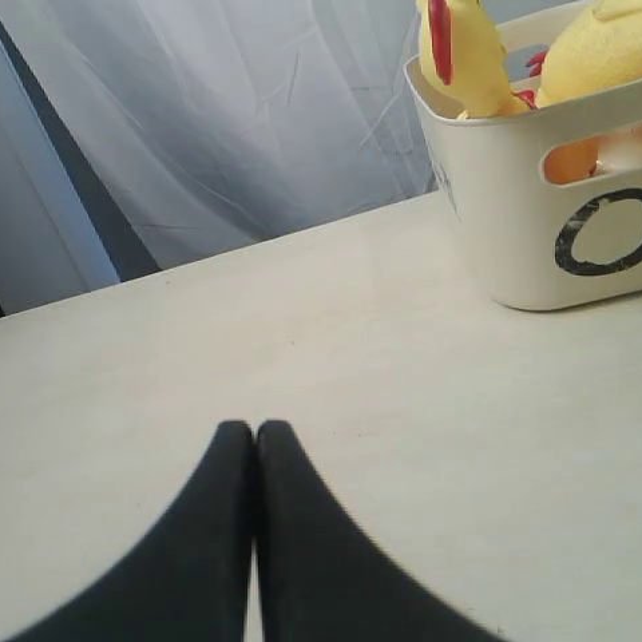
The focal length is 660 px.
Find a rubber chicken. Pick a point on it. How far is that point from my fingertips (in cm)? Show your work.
Where the fingertips would meet: at (258, 466), depth ≈ 12.0 cm
Rubber chicken: at (463, 54), depth ≈ 31.6 cm
Ahead = object depth - fingertip depth = 31.6 - 12.0 = 19.6 cm
Right of the fingertips ≈ 10.0 cm
Down from the fingertips ≈ -14.4 cm
Total distance = sqrt(ahead^2 + right^2 + down^2) = sqrt(19.6^2 + 10.0^2 + (-14.4)^2) = 26.3 cm
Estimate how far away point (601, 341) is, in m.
0.408
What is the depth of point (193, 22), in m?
0.777
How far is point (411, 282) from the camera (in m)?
0.539
